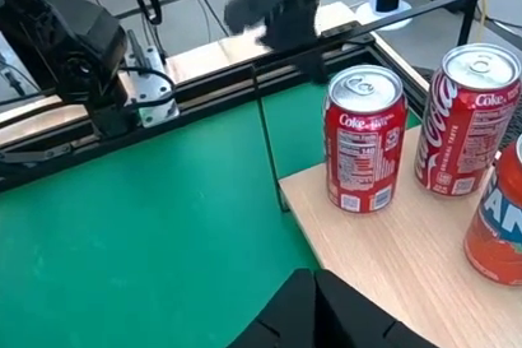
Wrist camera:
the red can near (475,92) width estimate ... 6.4 cm.
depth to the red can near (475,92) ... 30.0 cm.
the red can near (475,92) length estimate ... 12.8 cm.
